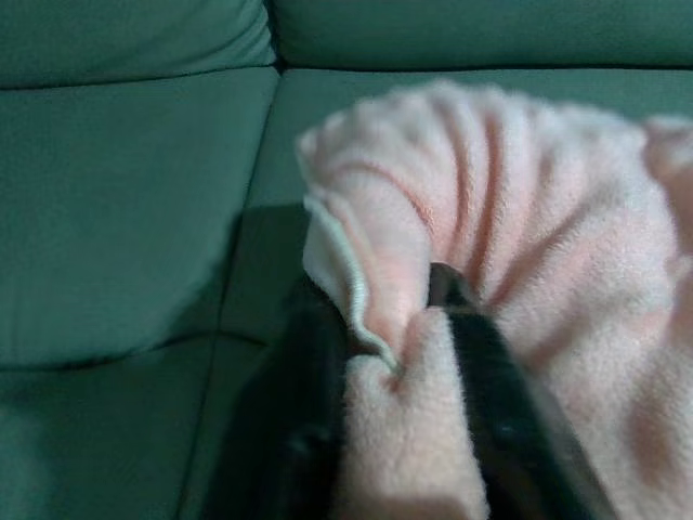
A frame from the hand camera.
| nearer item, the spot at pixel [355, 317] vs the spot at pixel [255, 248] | the spot at pixel [355, 317] |
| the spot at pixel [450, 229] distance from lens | 11 cm |
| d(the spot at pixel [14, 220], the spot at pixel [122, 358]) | 16 cm |
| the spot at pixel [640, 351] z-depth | 8 cm |
